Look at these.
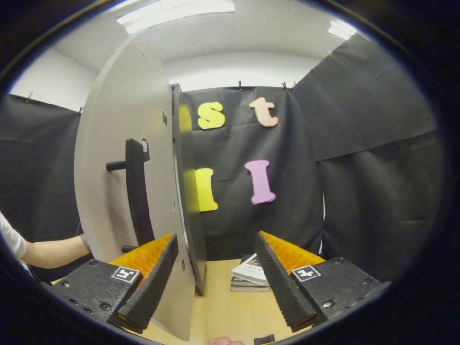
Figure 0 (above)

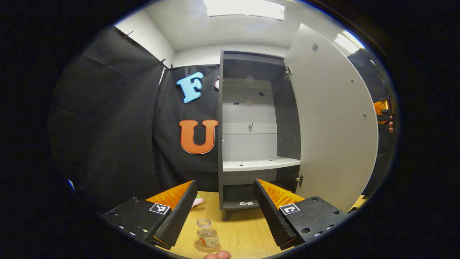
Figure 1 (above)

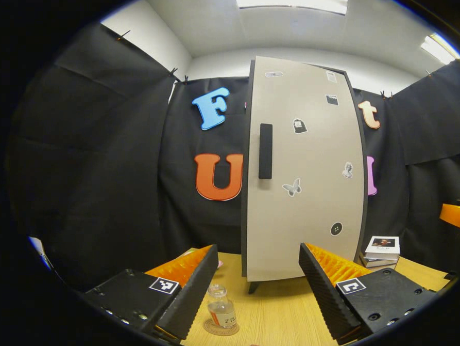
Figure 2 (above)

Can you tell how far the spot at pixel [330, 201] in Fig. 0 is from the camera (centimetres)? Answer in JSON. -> {"answer_cm": 78.9}
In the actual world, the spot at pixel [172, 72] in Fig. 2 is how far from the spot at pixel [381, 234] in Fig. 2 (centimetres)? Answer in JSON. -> {"answer_cm": 196.0}
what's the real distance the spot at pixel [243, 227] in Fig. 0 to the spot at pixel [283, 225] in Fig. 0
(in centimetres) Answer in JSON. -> {"answer_cm": 24.4}
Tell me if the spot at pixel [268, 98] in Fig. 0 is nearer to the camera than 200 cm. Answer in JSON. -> {"answer": true}
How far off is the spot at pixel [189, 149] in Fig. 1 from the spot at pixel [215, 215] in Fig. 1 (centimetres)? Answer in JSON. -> {"answer_cm": 55.6}
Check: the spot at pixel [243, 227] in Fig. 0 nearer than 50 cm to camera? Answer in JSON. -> {"answer": false}
